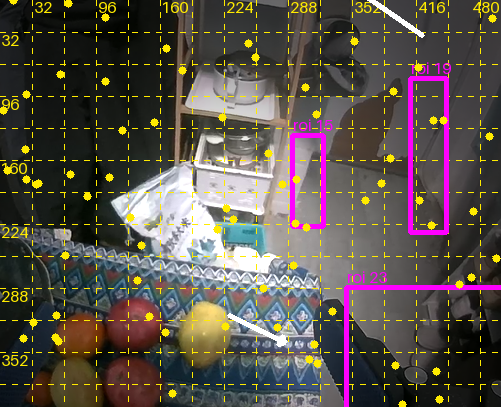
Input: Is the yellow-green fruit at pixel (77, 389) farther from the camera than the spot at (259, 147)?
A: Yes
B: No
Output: B
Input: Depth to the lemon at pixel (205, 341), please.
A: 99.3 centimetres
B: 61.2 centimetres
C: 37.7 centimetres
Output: C
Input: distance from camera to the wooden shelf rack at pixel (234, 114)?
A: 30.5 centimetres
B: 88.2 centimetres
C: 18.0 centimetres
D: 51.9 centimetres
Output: B
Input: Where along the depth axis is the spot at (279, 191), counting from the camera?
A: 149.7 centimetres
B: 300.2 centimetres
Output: A
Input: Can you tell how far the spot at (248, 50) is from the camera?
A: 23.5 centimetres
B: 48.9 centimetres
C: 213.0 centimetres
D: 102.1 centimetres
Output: D
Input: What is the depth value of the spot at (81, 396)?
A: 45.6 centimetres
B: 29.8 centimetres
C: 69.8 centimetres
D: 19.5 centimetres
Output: B
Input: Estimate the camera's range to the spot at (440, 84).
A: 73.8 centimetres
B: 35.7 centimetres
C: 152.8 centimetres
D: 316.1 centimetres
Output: C
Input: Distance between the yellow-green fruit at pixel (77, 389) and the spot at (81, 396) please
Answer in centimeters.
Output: 0.9 centimetres
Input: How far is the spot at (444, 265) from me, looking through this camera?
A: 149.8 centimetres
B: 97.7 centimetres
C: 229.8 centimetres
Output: A
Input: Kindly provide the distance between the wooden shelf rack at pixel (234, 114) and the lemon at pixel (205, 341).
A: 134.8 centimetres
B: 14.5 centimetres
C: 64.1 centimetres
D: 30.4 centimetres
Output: C
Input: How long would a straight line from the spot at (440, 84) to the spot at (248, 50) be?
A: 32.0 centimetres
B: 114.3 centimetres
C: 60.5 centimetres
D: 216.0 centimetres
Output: B
